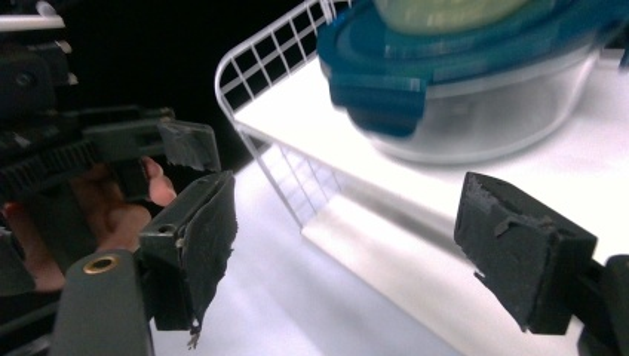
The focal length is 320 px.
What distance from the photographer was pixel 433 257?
341 mm

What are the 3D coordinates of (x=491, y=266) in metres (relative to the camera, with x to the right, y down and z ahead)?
(0.042, 0.021, 0.076)

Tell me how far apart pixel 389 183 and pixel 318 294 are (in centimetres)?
23.3

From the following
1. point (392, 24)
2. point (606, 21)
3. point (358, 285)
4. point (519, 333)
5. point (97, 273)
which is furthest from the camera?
point (358, 285)

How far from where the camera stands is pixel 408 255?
1.156ft

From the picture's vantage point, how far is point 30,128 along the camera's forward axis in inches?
6.35

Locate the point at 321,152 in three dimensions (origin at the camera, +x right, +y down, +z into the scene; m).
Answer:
(0.005, -0.018, 0.229)

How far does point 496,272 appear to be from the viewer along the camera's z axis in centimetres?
7.4

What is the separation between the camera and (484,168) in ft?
0.554

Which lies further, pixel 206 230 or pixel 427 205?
pixel 427 205

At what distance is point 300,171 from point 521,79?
0.440m

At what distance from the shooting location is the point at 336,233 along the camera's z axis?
0.410 m

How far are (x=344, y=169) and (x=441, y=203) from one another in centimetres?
6.6

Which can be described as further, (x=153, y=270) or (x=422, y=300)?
(x=422, y=300)

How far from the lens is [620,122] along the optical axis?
16.1 cm

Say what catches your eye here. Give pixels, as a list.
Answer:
- bowl (476, 97)

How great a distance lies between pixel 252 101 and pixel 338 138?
0.452 feet

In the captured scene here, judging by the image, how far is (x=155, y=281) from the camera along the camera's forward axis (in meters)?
0.067
